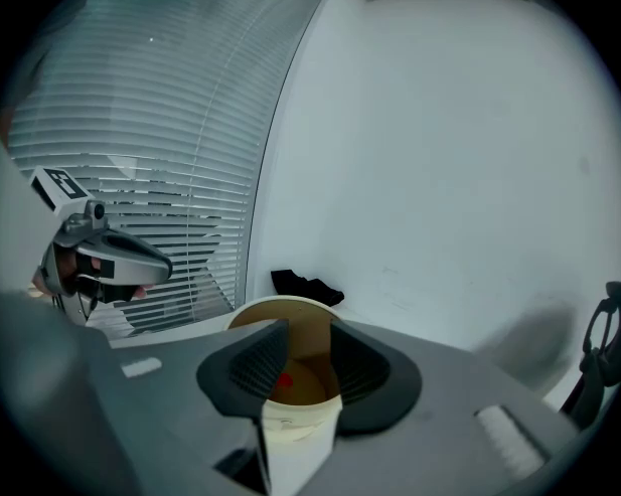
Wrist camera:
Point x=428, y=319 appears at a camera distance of 39 cm.
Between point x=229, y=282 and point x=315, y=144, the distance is 54 cm.
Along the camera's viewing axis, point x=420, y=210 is 39 cm out.
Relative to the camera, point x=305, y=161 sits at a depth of 46 cm.
